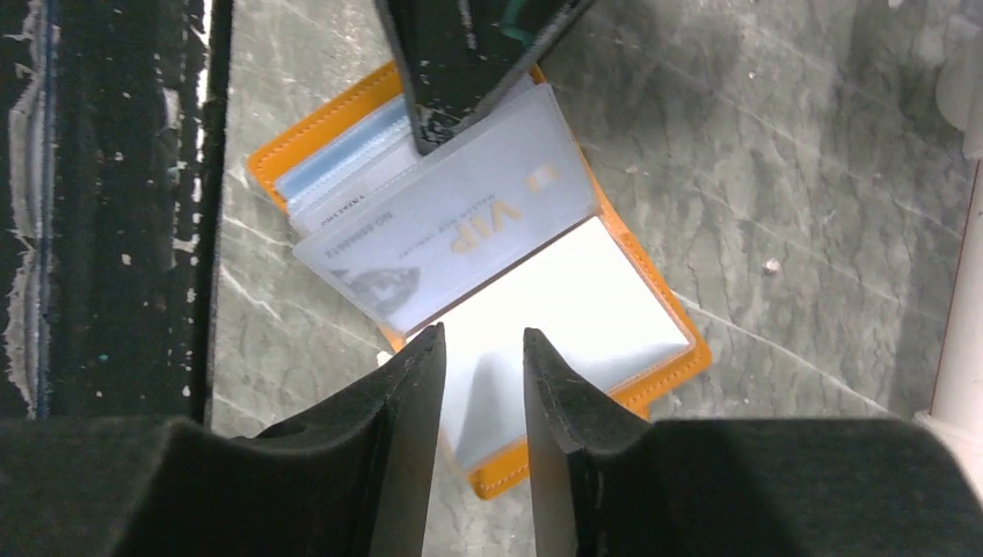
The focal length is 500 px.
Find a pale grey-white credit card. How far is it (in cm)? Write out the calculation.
Pixel: (496, 192)
Endpoints: (342, 291), (574, 143)
Span in the image = √((574 - 342)² + (291 - 143)²) = 275 px
Real span ≈ 9.3 cm
Distance from the camera = focal length × real span / span in the image = 500 × 9.3 / 275 = 16.9 cm
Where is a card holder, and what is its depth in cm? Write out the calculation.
Pixel: (468, 237)
Endpoints: (378, 323), (599, 189)
Span in the image = √((599 - 378)² + (323 - 189)²) = 258 px
Real span ≈ 9.6 cm
Distance from the camera = focal length × real span / span in the image = 500 × 9.6 / 258 = 18.6 cm
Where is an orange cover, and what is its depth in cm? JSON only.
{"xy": [503, 470], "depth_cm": 18.8}
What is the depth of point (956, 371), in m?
0.156
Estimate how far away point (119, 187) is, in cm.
20.1
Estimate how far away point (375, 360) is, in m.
0.207
